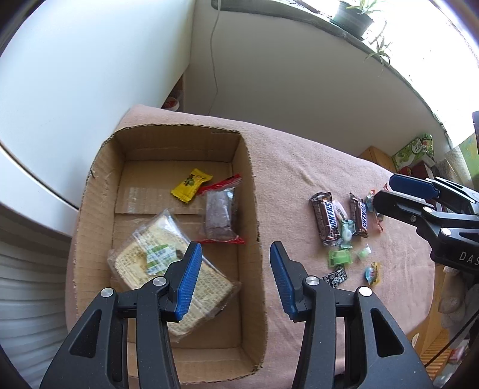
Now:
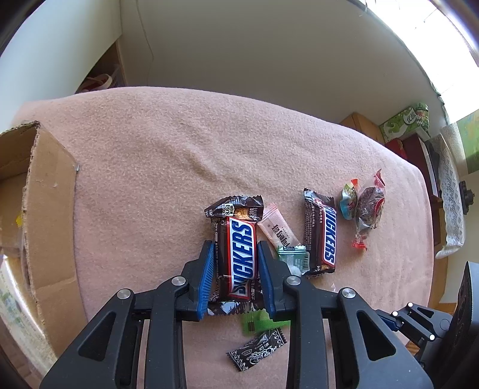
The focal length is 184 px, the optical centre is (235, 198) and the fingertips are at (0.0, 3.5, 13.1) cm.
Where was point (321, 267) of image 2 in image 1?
[361, 230]
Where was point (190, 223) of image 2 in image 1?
[304, 204]
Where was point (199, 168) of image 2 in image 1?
[305, 178]
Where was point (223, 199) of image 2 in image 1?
[317, 193]
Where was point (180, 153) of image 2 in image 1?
[296, 169]
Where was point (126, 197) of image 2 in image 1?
[272, 187]
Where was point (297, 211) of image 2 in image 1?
[347, 204]
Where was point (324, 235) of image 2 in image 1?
[361, 215]
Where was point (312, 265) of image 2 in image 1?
[357, 229]
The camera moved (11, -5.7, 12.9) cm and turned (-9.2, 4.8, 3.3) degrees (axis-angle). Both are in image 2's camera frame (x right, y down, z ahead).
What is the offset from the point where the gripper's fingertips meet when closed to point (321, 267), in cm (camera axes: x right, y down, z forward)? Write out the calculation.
Match in image 1: (361, 230)
Lens distortion: noticeable, but triangulation still works here
Without the rotation = (361, 230) rotated by (9.2, -4.8, -3.3) degrees = (339, 193)
Disparity in y = 193 - 267 = -74 px
Pixels from centre = 193 - 198 = -5 px
Depth = (focal length * move down - pixels from centre * move ahead) / disparity = (184 * (-5.7) - (-5) * 12.9) / (-74) = (-1048.8 - (-64.5)) / (-74) = -984.3 / (-74) = 13.3 cm
Right of the camera: about 7.1 cm
Down from the camera: about 5.7 cm
Offset = (right, down, depth) - fingertips = (7.1, 5.7, 13.3) - (0.0, 3.5, 13.1) = (7.1, 2.2, 0.2) cm
Is that point where the fingertips would close? no
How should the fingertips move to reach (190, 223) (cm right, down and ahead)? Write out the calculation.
Match in image 1: (304, 204)
Lens distortion: small
Without the rotation = (304, 204) rotated by (9.2, -4.8, -3.3) degrees = (287, 171)
Disparity in x = 287 - 190 = 97 px
Pixels from centre = 287 - 235 = 52 px
Depth = (focal length * move right - pixels from centre * move ahead) / disparity = (184 * 11 - 52 * 12.9) / 97 = (2024 - 670.8) / 97 = 1353.2 / 97 = 14.0 cm
Right of the camera: about -3.5 cm
Down from the camera: about 2.0 cm
Offset = (right, down, depth) - fingertips = (-3.5, 2.0, 14.0) - (0.0, 3.5, 13.1) = (-3.5, -1.5, 0.9) cm
Is that point where the fingertips would close? maybe
